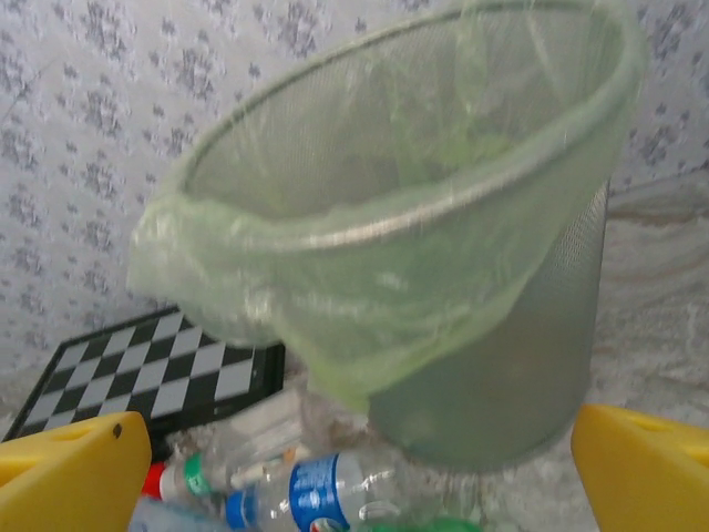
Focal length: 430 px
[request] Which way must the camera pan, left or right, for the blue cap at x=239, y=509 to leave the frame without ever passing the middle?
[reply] right
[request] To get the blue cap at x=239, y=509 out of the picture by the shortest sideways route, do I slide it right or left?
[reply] left
